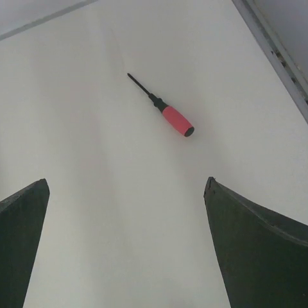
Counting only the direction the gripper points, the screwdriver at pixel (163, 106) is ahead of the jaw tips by 245 mm.
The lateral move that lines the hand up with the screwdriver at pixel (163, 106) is 55 mm right.
